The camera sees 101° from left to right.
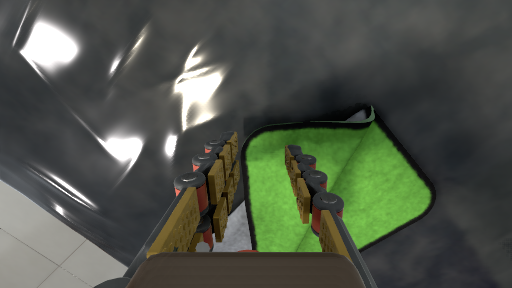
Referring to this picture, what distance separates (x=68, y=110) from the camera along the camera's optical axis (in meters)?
0.218

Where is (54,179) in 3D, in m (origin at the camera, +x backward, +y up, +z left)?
(-0.247, -0.041, 0.233)

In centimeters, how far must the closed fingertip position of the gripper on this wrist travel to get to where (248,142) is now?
5.6

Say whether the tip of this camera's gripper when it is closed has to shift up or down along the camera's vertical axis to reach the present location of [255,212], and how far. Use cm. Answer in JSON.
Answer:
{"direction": "down", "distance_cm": 5.9}

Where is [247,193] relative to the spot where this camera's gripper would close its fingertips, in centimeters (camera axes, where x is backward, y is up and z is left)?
(-6.6, -3.8, 1.4)

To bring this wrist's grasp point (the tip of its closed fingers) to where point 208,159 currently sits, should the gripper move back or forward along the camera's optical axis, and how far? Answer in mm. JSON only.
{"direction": "back", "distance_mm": 44}

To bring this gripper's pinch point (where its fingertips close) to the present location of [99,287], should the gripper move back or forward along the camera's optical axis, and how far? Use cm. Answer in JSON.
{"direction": "back", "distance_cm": 11.6}

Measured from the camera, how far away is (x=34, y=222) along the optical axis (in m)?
1.169

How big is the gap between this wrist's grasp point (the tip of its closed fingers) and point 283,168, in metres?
0.062

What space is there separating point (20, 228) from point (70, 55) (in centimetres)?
160.1

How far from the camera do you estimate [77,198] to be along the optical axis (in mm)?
254

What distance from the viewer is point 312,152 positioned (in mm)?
212

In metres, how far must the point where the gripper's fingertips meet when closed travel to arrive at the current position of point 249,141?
0.056

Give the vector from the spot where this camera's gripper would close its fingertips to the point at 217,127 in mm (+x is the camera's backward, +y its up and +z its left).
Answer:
(-52, 34, 44)

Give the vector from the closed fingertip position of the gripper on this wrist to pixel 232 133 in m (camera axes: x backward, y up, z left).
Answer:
(-0.005, 0.025, 0.023)

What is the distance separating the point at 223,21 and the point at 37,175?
0.271m

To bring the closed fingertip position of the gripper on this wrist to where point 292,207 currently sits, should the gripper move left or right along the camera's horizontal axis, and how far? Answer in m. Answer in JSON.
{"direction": "right", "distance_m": 0.035}

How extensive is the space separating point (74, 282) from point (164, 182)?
1.688 m

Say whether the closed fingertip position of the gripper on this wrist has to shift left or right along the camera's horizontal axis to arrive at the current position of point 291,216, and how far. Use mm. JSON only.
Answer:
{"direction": "right", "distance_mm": 35}

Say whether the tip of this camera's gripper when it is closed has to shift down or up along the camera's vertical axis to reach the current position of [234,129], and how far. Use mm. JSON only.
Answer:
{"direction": "up", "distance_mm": 32}
